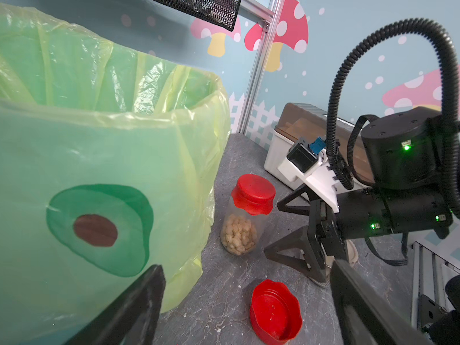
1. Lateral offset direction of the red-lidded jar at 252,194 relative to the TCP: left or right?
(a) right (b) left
a
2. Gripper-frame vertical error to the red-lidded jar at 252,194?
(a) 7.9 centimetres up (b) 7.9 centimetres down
b
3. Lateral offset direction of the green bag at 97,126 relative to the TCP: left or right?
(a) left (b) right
a
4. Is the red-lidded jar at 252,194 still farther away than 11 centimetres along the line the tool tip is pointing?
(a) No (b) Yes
b
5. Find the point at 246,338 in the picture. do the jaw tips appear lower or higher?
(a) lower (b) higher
b
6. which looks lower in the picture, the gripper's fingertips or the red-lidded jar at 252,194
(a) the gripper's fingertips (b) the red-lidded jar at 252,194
a
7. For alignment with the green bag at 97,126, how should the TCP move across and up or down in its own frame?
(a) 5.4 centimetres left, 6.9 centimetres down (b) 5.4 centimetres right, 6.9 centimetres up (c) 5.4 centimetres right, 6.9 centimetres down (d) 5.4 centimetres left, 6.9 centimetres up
d
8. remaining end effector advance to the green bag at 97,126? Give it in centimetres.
0.6 centimetres
